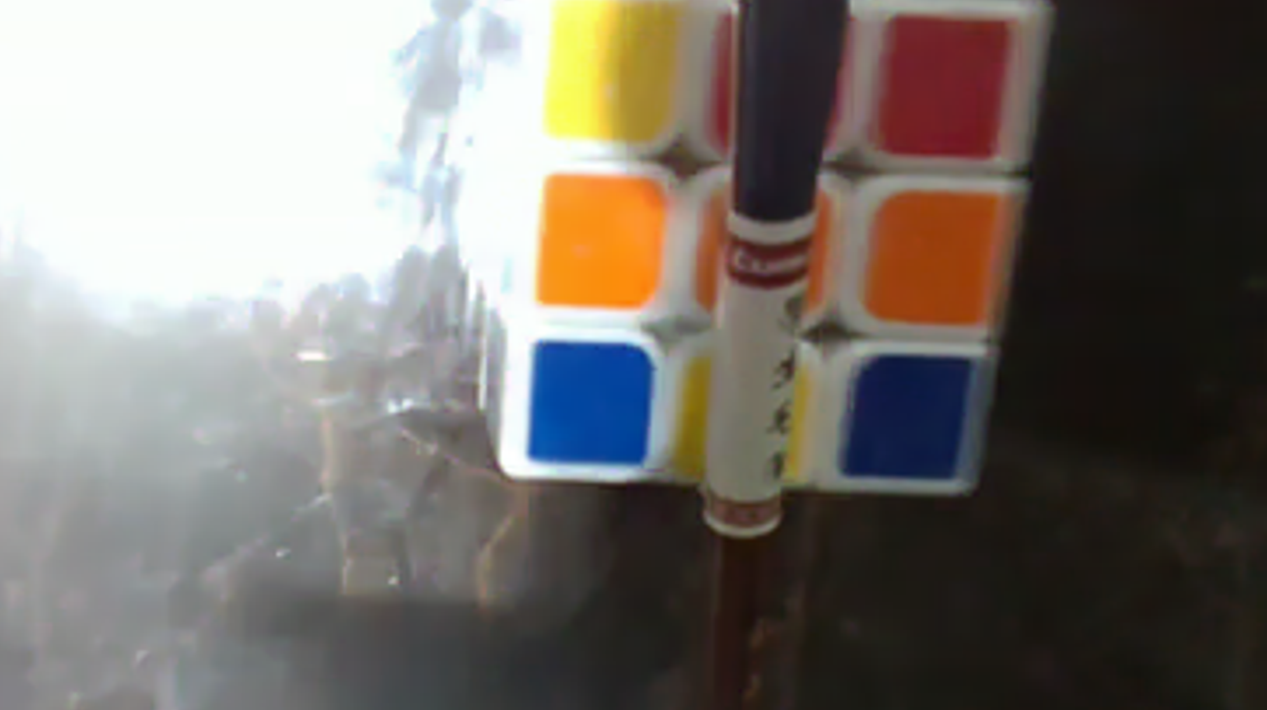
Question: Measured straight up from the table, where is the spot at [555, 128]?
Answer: 2.2 inches

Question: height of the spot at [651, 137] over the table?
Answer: 2.2 inches

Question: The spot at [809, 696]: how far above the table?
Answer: 0.0 inches

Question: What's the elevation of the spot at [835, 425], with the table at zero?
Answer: 2.1 inches

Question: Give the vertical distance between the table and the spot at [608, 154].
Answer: 2.2 inches

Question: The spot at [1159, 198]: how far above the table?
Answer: 0.0 inches

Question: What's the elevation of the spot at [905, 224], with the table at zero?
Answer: 2.2 inches

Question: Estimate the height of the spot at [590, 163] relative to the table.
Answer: 2.2 inches

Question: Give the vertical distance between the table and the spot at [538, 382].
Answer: 2.2 inches

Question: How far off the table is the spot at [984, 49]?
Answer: 2.2 inches

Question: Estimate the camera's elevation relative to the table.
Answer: 9.1 inches

